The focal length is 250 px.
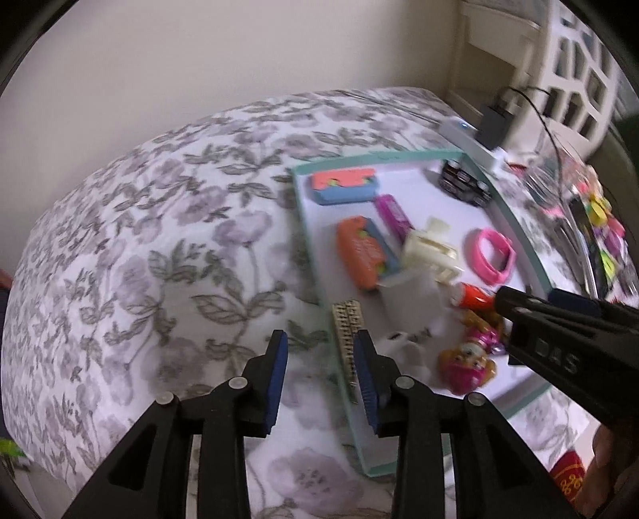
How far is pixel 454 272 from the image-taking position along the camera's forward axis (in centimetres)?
18.1

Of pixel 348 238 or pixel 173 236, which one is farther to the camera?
pixel 173 236

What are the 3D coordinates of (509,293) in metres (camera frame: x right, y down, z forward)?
(0.119, 0.012, 0.119)

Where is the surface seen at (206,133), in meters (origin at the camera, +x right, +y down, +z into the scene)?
(-0.203, -0.254, 0.358)

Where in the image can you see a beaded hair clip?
[348, 339]

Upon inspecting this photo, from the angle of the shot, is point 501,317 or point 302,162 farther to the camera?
point 302,162

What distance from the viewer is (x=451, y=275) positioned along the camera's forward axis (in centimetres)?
18.6

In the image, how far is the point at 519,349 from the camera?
0.425 feet

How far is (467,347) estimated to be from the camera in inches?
5.81

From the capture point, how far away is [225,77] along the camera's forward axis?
354 millimetres

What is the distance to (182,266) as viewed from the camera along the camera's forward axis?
0.235 meters

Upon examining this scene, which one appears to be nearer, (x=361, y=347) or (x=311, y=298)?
(x=361, y=347)

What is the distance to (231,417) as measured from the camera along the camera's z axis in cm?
6.0

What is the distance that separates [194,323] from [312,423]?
0.138m

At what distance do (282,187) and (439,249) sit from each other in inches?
7.34

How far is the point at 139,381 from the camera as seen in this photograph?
0.588ft

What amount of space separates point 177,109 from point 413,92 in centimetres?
51.9

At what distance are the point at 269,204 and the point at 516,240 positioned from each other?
0.285 m
